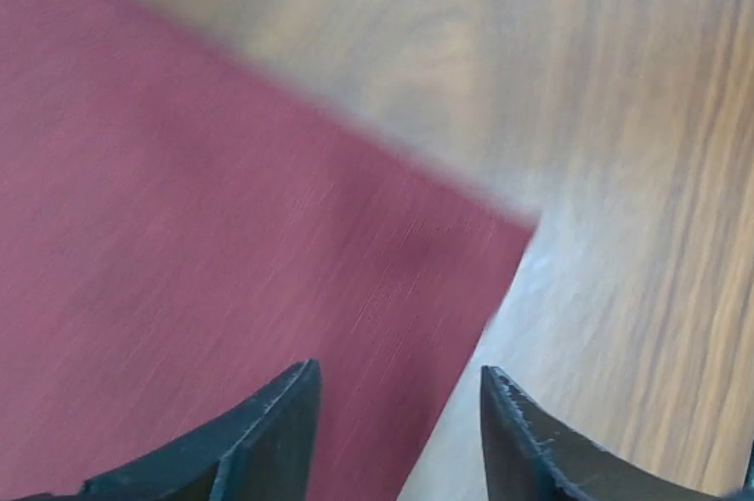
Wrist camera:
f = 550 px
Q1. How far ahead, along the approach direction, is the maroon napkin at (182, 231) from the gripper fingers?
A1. 2.5 in

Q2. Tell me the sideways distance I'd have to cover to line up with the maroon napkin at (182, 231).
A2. left 3.1 in

